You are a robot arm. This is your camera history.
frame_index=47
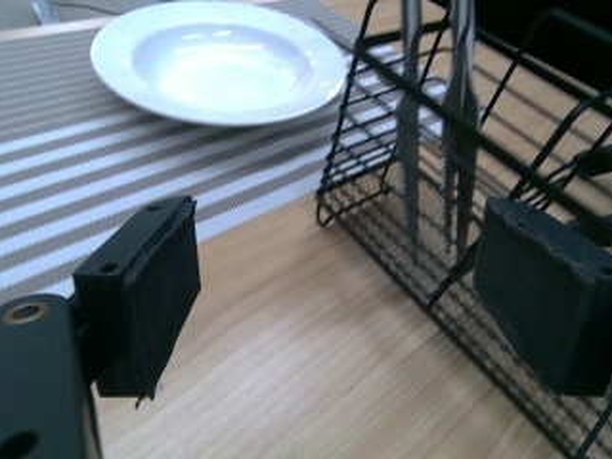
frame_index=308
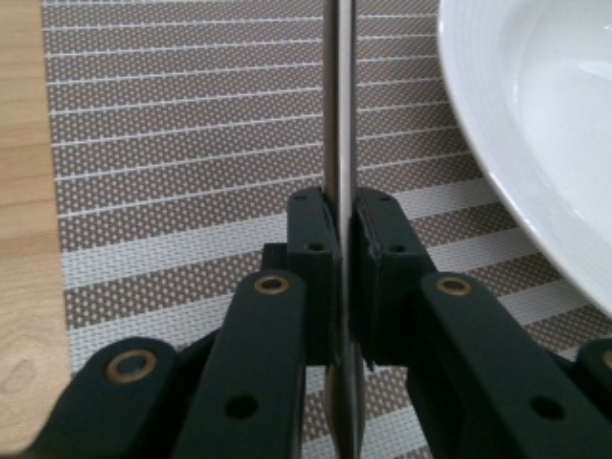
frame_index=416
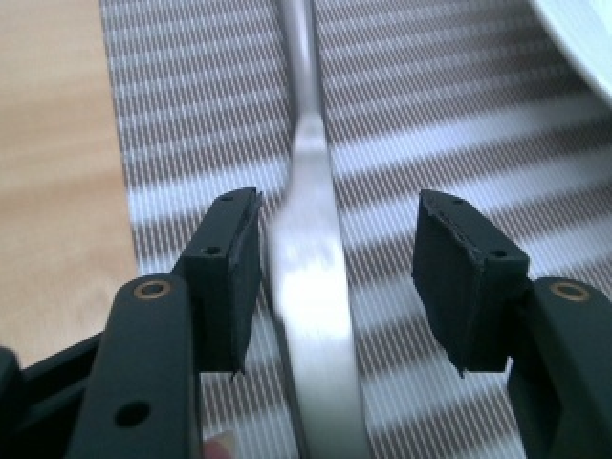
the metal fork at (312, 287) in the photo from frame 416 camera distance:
9.8 centimeters
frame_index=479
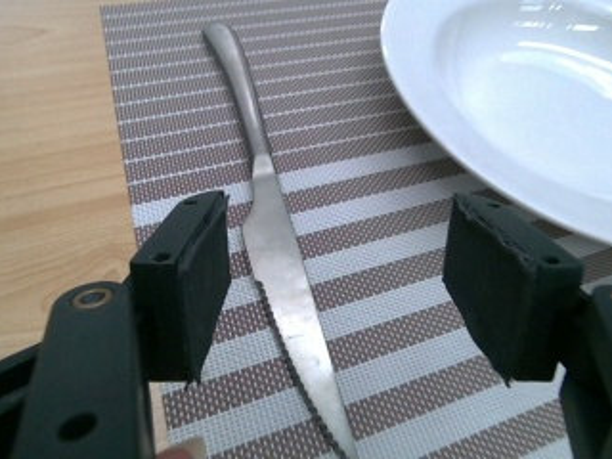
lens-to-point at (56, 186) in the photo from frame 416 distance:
12.0 centimeters
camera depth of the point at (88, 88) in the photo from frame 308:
14.4 centimeters
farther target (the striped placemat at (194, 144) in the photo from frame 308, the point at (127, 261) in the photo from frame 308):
the striped placemat at (194, 144) in the photo from frame 308
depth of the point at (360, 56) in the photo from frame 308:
17.7 centimeters
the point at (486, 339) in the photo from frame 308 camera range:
6.0 centimeters
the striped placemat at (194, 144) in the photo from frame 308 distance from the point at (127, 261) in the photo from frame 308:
4.6 centimeters
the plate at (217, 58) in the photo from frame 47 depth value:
39.8 centimeters
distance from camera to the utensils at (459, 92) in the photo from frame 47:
21.2 centimeters
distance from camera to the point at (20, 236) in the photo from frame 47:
24.4 centimeters
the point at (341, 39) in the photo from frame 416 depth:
15.0 centimeters
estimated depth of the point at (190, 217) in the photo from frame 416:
11.8 centimeters
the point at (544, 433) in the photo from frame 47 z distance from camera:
20.0 centimeters
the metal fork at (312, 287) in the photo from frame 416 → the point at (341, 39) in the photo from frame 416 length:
9.9 centimeters
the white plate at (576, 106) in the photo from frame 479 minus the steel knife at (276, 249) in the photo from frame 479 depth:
5.8 centimeters
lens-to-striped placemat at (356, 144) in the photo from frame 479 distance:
20.6 centimeters
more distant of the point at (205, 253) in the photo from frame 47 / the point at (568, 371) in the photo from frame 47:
the point at (205, 253) in the photo from frame 47
